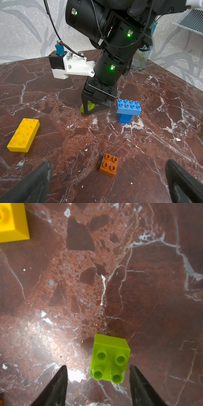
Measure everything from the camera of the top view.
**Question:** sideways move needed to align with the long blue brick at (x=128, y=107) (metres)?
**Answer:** 0.053 metres to the right

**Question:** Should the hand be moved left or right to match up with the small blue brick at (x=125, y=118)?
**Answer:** Right

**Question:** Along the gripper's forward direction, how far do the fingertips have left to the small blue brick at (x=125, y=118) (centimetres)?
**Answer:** Approx. 20.0 centimetres

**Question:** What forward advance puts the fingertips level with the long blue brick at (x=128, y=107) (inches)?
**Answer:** Approx. 7.7 inches

